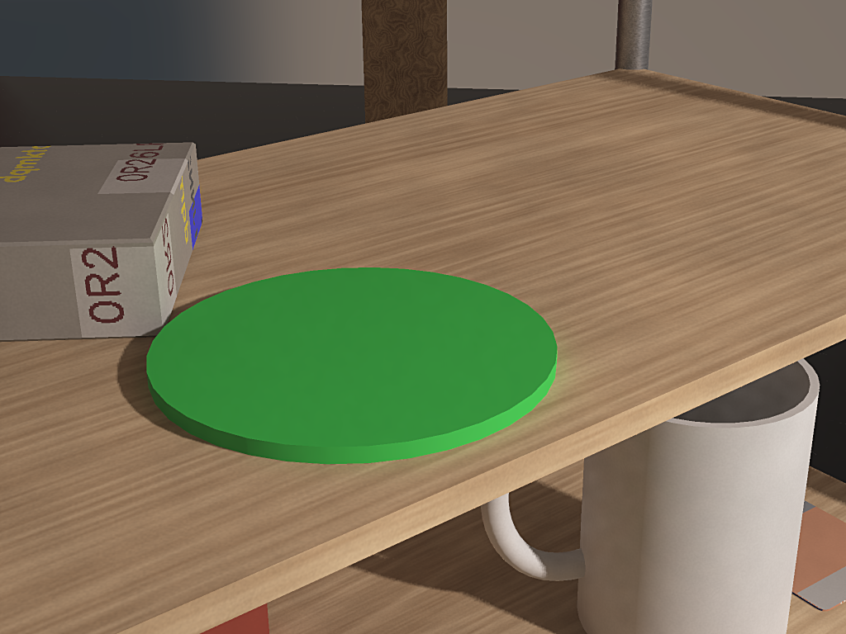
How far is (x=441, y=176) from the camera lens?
42.2cm

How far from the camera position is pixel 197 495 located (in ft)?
0.790

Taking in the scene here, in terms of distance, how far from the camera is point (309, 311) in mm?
310

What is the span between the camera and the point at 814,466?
2.010 meters

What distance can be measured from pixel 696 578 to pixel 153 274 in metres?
0.210

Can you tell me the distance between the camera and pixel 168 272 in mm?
316

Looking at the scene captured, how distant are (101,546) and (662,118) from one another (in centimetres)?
32.5

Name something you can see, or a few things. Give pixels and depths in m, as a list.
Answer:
- coaster [351,365]: 0.283 m

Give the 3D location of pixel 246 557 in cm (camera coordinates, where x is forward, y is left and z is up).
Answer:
(22.2, 3.2, -4.3)

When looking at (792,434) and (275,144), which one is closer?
(792,434)

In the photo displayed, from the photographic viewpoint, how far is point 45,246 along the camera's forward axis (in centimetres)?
29.5

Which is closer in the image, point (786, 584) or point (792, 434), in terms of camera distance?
point (792, 434)

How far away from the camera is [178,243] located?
13.16 inches

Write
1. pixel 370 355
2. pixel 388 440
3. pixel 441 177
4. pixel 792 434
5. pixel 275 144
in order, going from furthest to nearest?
pixel 275 144, pixel 441 177, pixel 792 434, pixel 370 355, pixel 388 440

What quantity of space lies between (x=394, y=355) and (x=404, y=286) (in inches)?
1.61

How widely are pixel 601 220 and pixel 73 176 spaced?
0.156m

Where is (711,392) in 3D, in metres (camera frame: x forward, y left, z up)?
(0.288, -0.067, -0.018)

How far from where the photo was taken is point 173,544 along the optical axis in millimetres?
226
